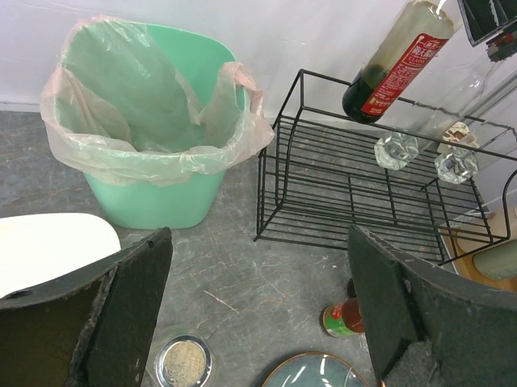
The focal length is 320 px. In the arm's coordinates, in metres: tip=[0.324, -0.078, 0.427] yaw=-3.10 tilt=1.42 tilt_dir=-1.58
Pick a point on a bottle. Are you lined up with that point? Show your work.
Bottle: at (426, 23)
Going straight down, the gripper lands at: (192, 339)
Gap right in the image ≈ 0.182 m
Gap up in the image ≈ 0.259 m
Image right, in the arm's axes = (cos(yaw), sin(yaw)) = (cos(-3.10), sin(-3.10)) = (-0.999, -0.042)
Image up, in the arm's axes = (-sin(yaw), cos(yaw)) = (0.042, -0.999)
Move = gap right × image right + gap up × image up = 0.182 × (-0.999, -0.042) + 0.259 × (0.042, -0.999) = (-0.171, -0.266) m
Goal = tip + move = (0.324, -0.078) + (-0.171, -0.266) = (0.153, -0.344) m
Length of the move = √((-0.171)² + (-0.266)²) = 0.316 m
Lined up (within 0.02 m)? 0.316 ≥ 0.02, so no
